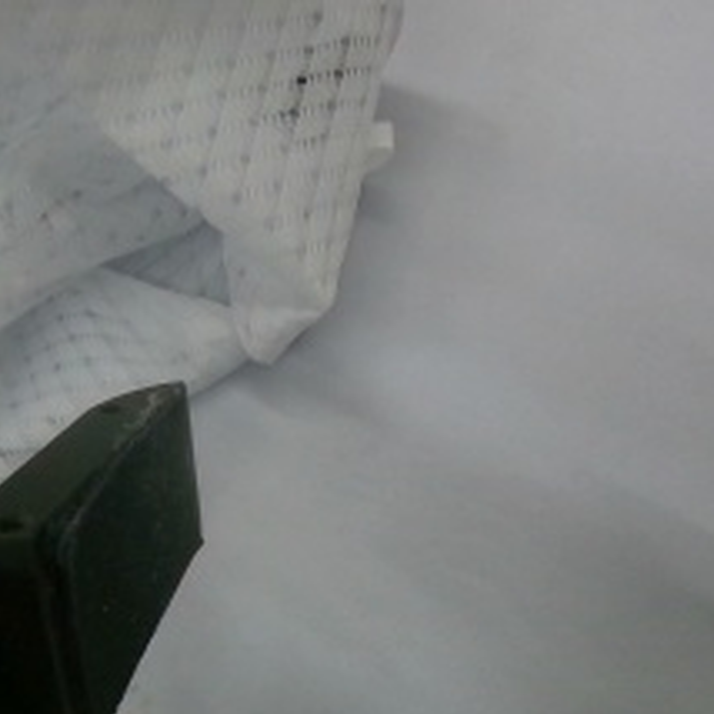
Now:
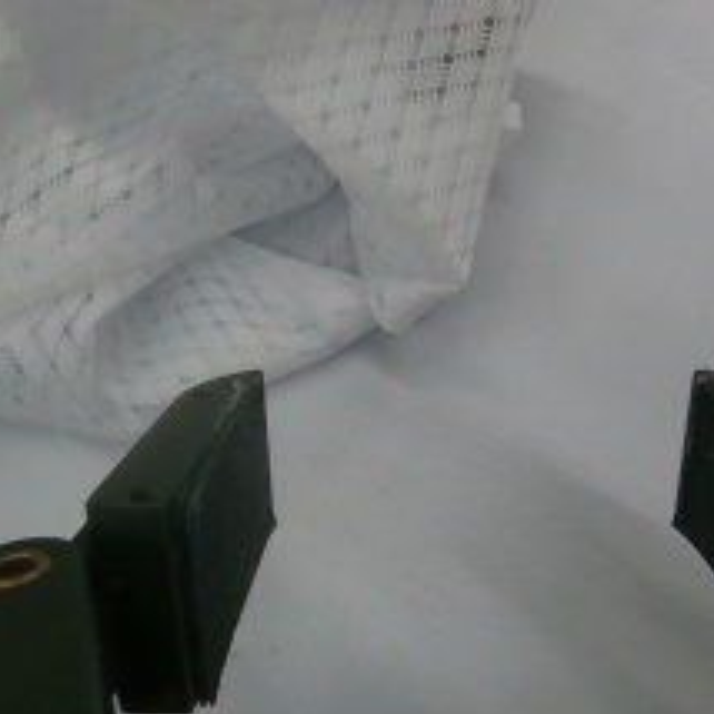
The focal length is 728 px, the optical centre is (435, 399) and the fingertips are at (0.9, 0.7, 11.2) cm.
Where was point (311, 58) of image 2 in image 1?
[150, 84]
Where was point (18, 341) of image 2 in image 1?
out of view
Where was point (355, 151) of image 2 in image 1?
[201, 178]
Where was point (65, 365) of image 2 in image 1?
out of view
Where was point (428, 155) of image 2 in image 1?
[281, 179]
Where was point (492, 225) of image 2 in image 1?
[370, 246]
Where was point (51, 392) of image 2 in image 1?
out of view
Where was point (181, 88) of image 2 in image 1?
[37, 119]
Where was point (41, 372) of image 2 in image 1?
out of view
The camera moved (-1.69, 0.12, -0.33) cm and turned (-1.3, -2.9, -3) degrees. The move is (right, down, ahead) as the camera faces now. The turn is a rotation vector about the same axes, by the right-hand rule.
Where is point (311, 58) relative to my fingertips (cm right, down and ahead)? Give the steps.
Same point in image 1: (150, 84)
Lens distortion: small
Without the rotation = (150, 84) rotated by (1.3, 2.9, 3) degrees = (206, 57)
Disparity in x = 206 − 311 = -105 px
Pixels from centre = 206 − 435 = -229 px
Depth = (focal length × move right − pixels from centre × move ahead) / disparity = (728 × (-1.69) − (-229) × (-0.33)) / (-105) = (-1230.32 − 75.57) / (-105) = -1305.89 / (-105) = 12.4 cm
Right of the camera = (x − centre x) × depth / focal length = (311 − 435) × 12.4 / 728 = -2.1 cm
Down from the camera = (y − centre y) × depth / focal length = (58 − 399) × 12.4 / 728 = -5.8 cm
From the fingertips = (right, down, depth) − fingertips = (-2.1, -5.8, 12.4) − (0.9, 0.7, 11.2) = (-3.0, -6.5, 1.2) cm
Between the fingers? no
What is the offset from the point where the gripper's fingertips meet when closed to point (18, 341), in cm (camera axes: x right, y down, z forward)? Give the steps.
Same point in image 1: out of view, so can't triangulate
Depth by eye ≈ 14.3 cm
Right of the camera = (x − centre x) × depth / focal length = (18 − 435) × 14.3 / 728 = -8.2 cm
Down from the camera = (y − centre y) × depth / focal length = (341 − 399) × 14.3 / 728 = -1.1 cm
From the fingertips = (right, down, depth) − fingertips = (-8.2, -1.1, 14.3) − (0.9, 0.7, 11.2) = (-9.1, -1.8, 3.1) cm
Between the fingers? no
